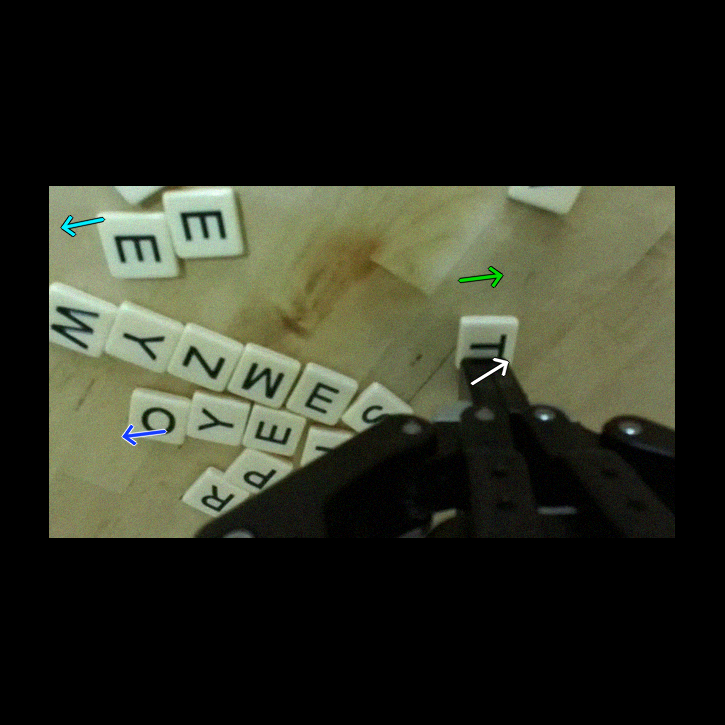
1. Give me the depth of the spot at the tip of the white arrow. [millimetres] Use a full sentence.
The camera's distance to the spot at the tip of the white arrow comes out to 159 mm.
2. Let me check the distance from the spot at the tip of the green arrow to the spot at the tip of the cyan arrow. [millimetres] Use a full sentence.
The segment joining the spot at the tip of the green arrow and the spot at the tip of the cyan arrow has a length of 126 mm.
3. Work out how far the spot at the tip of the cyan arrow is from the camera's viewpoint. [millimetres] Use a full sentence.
The spot at the tip of the cyan arrow lies at roughly 147 mm from the camera.
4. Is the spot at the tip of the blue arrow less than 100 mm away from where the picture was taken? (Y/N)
N.
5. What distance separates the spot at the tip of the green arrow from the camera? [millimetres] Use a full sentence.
Seen from the camera, the spot at the tip of the green arrow lies at a depth of 158 mm.
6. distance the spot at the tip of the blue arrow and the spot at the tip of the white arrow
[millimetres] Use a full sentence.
Between the spot at the tip of the blue arrow and the spot at the tip of the white arrow, the distance is 133 mm.
